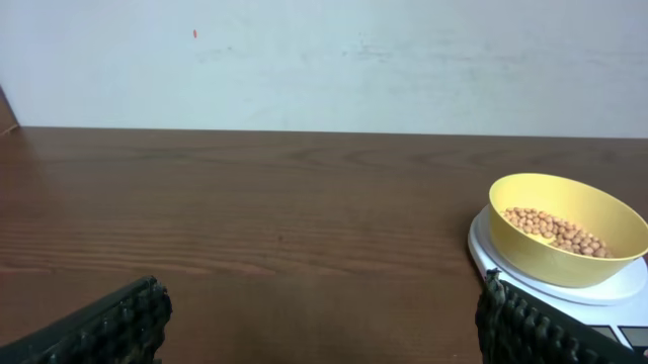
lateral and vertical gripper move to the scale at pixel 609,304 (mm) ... 233 to the right; 136 down
